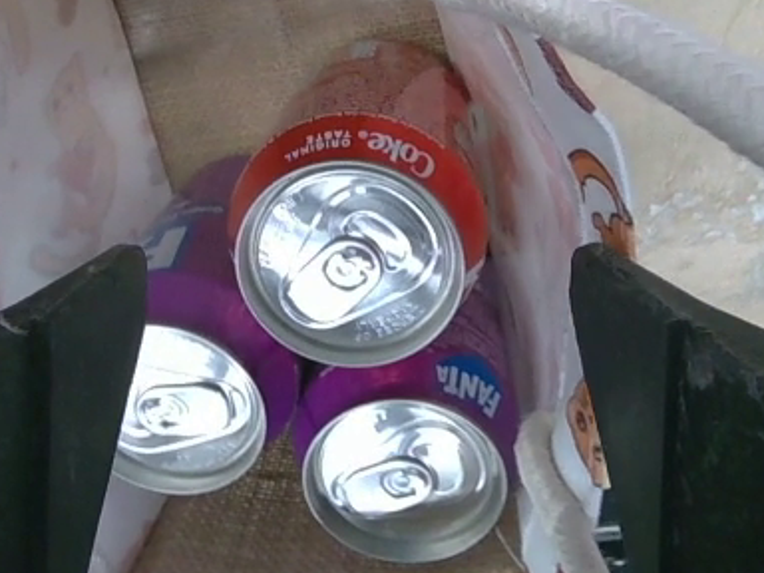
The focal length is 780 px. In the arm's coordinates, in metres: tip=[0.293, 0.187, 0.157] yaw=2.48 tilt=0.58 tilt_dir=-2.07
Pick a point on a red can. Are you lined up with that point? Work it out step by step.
Red can: at (359, 227)
Where the gripper would land: (373, 208)
Gap right in the picture ≈ -0.004 m
Gap up in the picture ≈ -0.005 m
Picture right, in the arm's axes = (cos(yaw), sin(yaw)) = (cos(2.48), sin(2.48)) = (-0.789, 0.614)
Picture up, in the arm's axes = (-sin(yaw), cos(yaw)) = (-0.614, -0.789)
Move = gap right × picture right + gap up × picture up = -0.004 × (-0.789, 0.614) + (-0.005) × (-0.614, -0.789) = (0.006, 0.001) m
New position = tip + move = (0.293, 0.187) + (0.006, 0.001) = (0.299, 0.188) m
Length of the move = √(0.006² + 0.001²) = 0.006 m
Lined up (within 0.02 m)? 0.006 < 0.02, so yes
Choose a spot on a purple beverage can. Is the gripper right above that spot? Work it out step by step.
Purple beverage can: at (402, 442)
Where the gripper would land: (373, 208)
Gap right in the picture ≈ 0.007 m
Gap up in the picture ≈ -0.066 m
Picture right, in the arm's axes = (cos(yaw), sin(yaw)) = (cos(2.48), sin(2.48)) = (-0.789, 0.614)
Picture up, in the arm's axes = (-sin(yaw), cos(yaw)) = (-0.614, -0.789)
Move = gap right × picture right + gap up × picture up = 0.007 × (-0.789, 0.614) + (-0.066) × (-0.614, -0.789) = (0.035, 0.056) m
New position = tip + move = (0.293, 0.187) + (0.035, 0.056) = (0.328, 0.243) m
Length of the move = √(0.035² + 0.056²) = 0.066 m
Lined up (within 0.02 m)? 0.066 ≥ 0.02, so no
